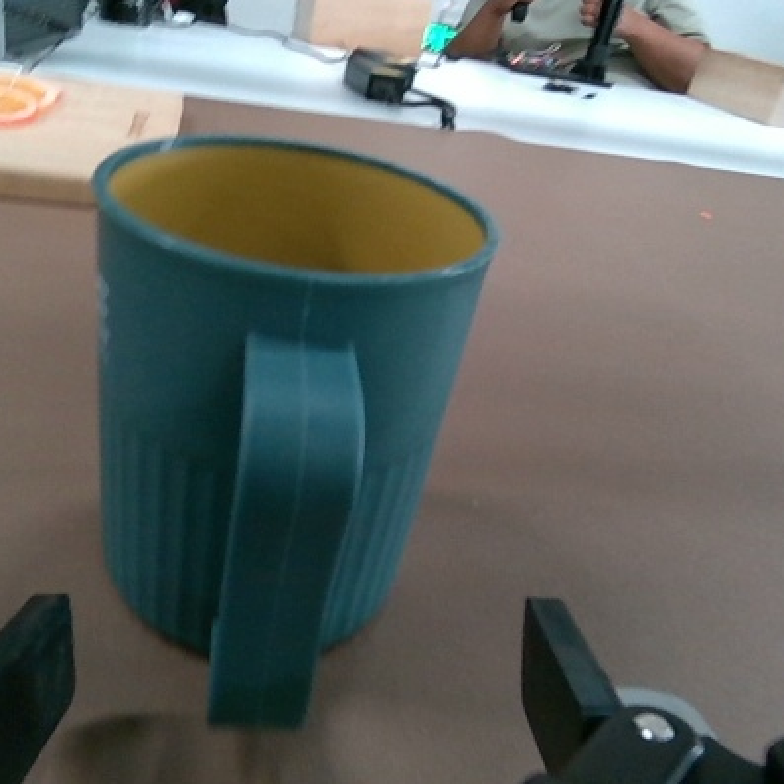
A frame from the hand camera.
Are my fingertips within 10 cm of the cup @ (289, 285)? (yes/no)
yes
